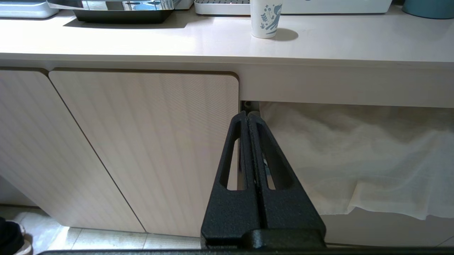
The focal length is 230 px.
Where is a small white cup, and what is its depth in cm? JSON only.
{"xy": [267, 20], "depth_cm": 45.0}
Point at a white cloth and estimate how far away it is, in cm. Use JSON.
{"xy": [369, 153], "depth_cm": 70.3}
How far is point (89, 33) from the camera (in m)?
0.520
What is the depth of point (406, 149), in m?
0.681
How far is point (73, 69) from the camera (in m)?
0.472
